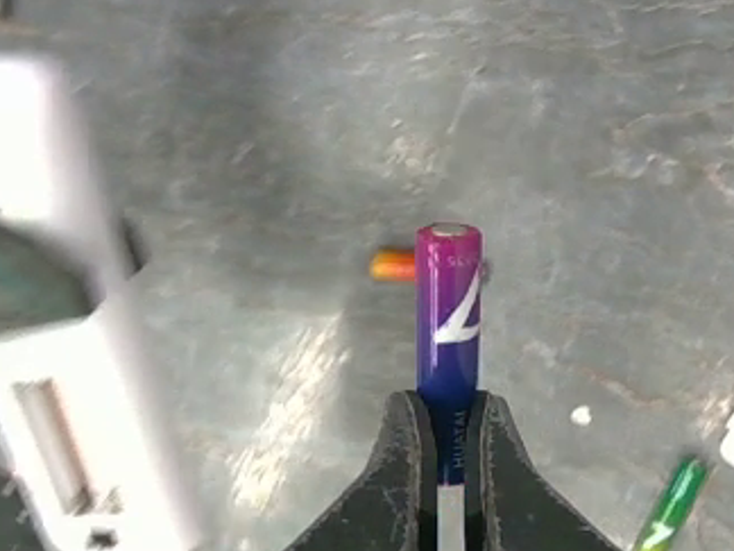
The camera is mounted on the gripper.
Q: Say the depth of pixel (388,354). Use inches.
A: Looks like 14.1 in.
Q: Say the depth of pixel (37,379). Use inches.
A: Looks like 9.0 in.
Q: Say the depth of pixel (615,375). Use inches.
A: Looks like 13.0 in.
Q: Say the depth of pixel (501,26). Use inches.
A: Looks like 13.4 in.
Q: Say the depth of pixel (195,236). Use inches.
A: Looks like 15.1 in.
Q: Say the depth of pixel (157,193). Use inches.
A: Looks like 15.3 in.
